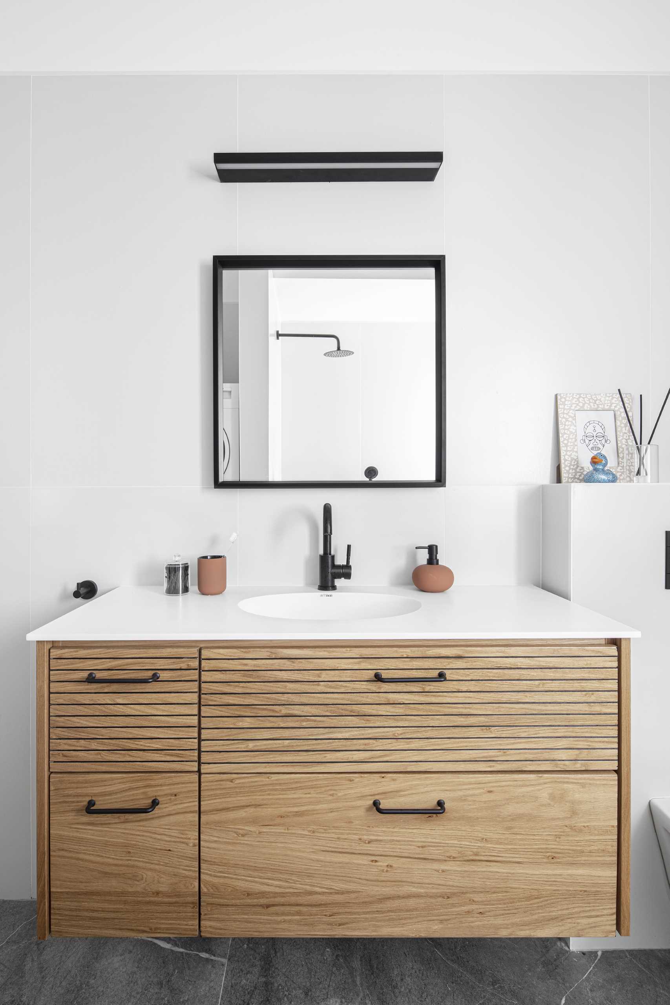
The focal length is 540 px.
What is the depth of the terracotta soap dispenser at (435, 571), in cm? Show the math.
Edges: (433, 543), (433, 592)
Real size ~ 14.6 cm
Size in the image = 592 - 543 = 49 px
Distance from the camera = focal length * real size / size in the image = 540 * 14.6 / 49 = 160.9 cm
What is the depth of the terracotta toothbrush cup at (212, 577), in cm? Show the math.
Edges: (211, 555), (211, 595)
Real size ~ 11.8 cm
Size in the image = 595 - 555 = 40 px
Distance from the camera = focal length * real size / size in the image = 540 * 11.8 / 40 = 159.3 cm
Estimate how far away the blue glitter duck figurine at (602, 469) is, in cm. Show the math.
Edges: (583, 476), (617, 476)
Real size ~ 10.2 cm
Size in the image = 617 - 583 = 34 px
Distance from the camera = focal length * real size / size in the image = 540 * 10.2 / 34 = 162.0 cm
